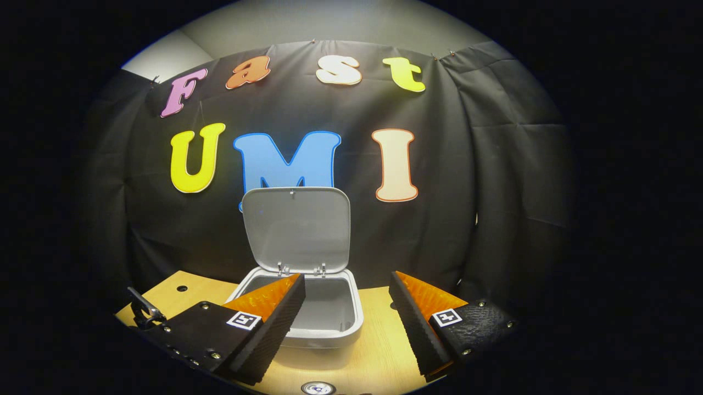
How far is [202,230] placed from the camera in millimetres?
476

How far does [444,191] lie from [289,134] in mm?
620

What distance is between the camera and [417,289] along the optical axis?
0.11m

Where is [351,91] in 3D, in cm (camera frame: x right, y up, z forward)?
(1.2, 46.2, 53.2)

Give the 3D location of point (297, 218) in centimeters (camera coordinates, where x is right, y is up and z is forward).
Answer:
(-8.9, -3.3, 29.5)

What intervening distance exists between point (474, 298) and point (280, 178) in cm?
98.9

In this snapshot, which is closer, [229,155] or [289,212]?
[289,212]

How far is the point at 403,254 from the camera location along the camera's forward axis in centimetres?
62.8

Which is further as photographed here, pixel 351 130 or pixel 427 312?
pixel 351 130

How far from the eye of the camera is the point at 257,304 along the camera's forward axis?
0.269 ft

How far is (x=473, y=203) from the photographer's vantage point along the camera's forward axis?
2.068ft

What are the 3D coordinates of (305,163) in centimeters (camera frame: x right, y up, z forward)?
(-13.5, 13.4, 52.3)

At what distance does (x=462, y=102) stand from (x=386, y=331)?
1.11m

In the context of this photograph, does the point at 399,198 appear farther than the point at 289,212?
Yes

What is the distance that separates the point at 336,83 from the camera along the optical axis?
1.692 ft

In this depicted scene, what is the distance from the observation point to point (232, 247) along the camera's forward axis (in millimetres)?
509

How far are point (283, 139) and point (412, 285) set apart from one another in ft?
1.82

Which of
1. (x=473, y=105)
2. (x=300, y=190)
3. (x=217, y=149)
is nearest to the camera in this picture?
(x=300, y=190)

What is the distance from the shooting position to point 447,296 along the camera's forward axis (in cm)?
8.8

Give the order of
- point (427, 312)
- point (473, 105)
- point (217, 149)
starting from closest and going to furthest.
1. point (427, 312)
2. point (217, 149)
3. point (473, 105)

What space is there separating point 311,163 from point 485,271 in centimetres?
85.2

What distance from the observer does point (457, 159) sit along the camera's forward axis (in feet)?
2.02

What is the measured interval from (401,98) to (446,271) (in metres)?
0.88
